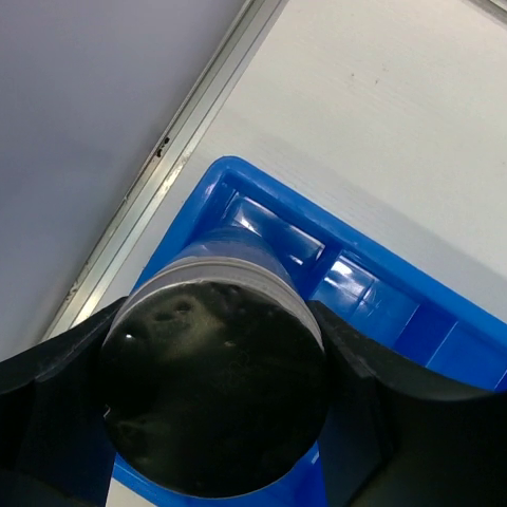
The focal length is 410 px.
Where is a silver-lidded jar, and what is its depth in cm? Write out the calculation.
Location: (213, 374)
Opposite edges: (152, 278), (274, 481)
Size in pixels = sqrt((274 - 152)^2 + (481 - 278)^2) = 237 px
Physical size ≈ 5.8 cm
Depth = focal length * physical size / size in pixels = 410 * 5.8 / 237 = 10.0 cm
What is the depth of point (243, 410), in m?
0.098
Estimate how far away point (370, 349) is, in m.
0.096
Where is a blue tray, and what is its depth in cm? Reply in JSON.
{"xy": [392, 301], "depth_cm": 30.7}
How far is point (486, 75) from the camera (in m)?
0.304
